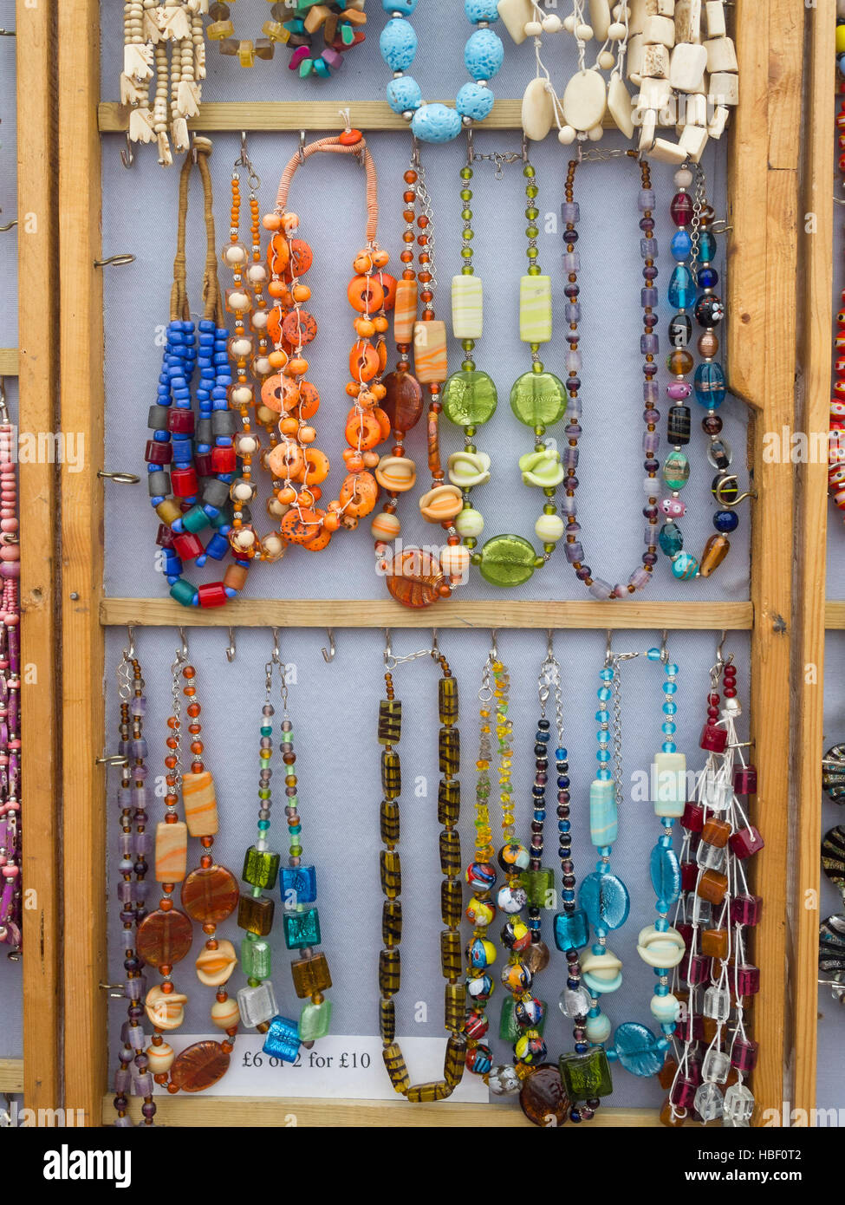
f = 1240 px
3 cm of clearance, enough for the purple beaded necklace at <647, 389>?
nope
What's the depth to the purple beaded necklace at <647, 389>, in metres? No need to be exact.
roughly 0.61 m
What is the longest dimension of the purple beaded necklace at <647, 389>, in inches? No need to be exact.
roughly 9 in
